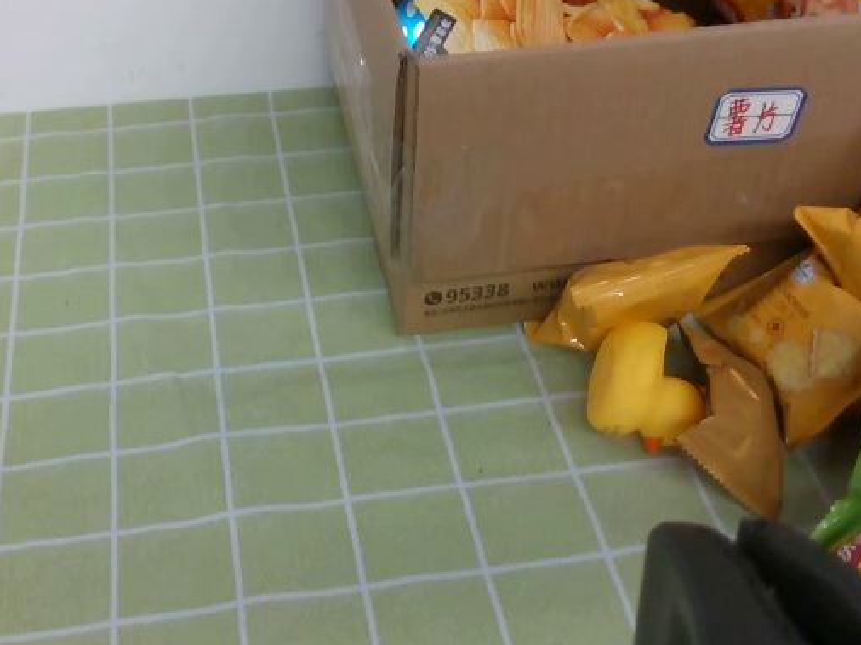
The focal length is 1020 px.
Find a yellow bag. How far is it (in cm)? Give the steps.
Position in the image: (662, 288)
Opposite edges: (526, 331), (730, 261)
Apparent size = √((730 - 526)² + (331 - 261)²) = 216 px
Physical size ≈ 9.8 cm
Depth = focal length × physical size / apparent size = 1020 × 9.8 / 216 = 46.3 cm
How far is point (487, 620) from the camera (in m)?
0.39
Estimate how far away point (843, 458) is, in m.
0.44
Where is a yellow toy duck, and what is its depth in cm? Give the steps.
Position in the image: (633, 395)
Opposite edges: (606, 336), (666, 445)
Apparent size = √((666 - 606)² + (445 - 336)²) = 124 px
Physical size ≈ 5.2 cm
Depth = focal length × physical size / apparent size = 1020 × 5.2 / 124 = 42.8 cm
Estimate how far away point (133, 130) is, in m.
0.62
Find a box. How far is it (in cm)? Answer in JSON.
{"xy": [519, 165], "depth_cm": 41.7}
